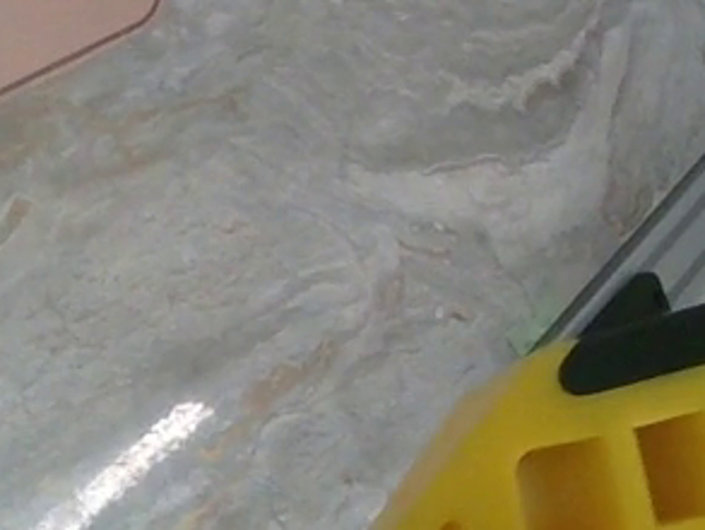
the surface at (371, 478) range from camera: 42 centimeters.
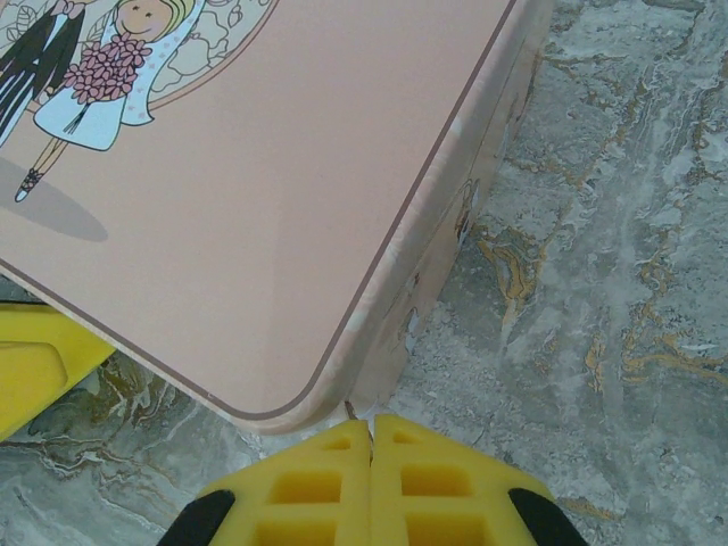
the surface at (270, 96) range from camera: 11 centimeters.
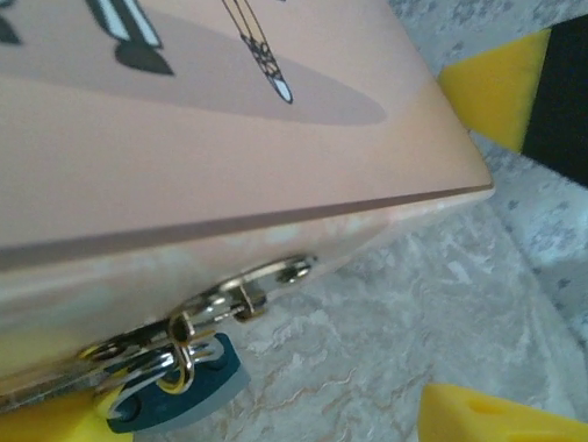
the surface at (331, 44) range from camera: 9 centimeters.
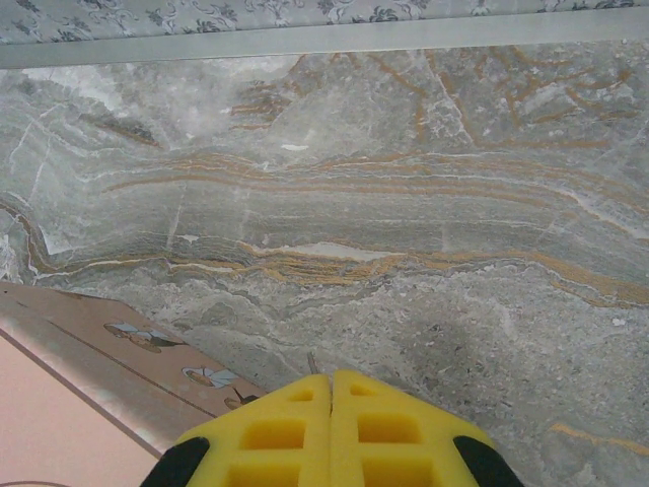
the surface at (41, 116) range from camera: 26 centimeters.
